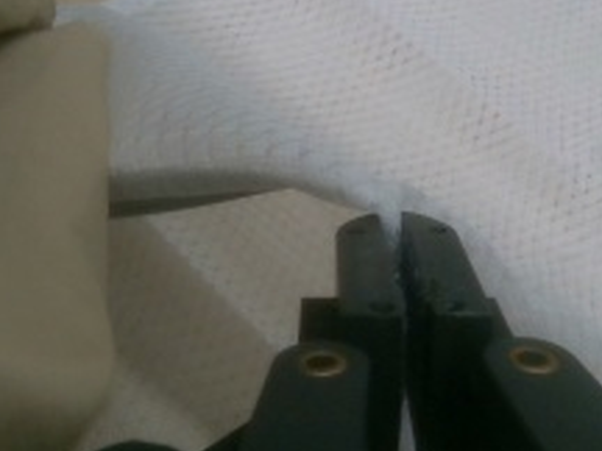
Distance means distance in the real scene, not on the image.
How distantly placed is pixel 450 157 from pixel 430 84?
0.036 m

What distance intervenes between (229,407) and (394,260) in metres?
0.116

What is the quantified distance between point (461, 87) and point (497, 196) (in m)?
0.053

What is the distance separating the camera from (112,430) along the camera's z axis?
0.632 ft

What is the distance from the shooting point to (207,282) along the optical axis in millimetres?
212

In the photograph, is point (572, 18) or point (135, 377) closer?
point (135, 377)

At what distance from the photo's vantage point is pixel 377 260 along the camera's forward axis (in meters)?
0.094

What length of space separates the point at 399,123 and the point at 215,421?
0.444 ft

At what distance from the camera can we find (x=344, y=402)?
0.063 meters

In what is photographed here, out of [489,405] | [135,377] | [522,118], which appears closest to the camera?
[489,405]

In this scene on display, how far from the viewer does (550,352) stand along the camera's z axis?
0.070 m

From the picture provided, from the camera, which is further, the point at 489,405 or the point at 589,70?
the point at 589,70

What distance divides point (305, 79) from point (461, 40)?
7.5 cm

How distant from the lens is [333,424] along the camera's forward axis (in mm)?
60

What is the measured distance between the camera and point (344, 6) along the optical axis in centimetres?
27.3

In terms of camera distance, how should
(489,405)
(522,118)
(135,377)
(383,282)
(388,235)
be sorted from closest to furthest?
(489,405) < (383,282) < (388,235) < (135,377) < (522,118)

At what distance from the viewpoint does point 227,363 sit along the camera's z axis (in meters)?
0.201

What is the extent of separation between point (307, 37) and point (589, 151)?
0.129 meters

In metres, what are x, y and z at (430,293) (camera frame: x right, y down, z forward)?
(0.017, 0.009, 0.081)

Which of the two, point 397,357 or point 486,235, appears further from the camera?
point 486,235

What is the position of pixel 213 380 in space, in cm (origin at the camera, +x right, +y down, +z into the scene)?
(-2.8, 5.0, 19.9)

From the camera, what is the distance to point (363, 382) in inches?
2.60

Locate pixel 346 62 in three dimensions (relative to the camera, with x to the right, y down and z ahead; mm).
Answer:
(20, -70, 260)
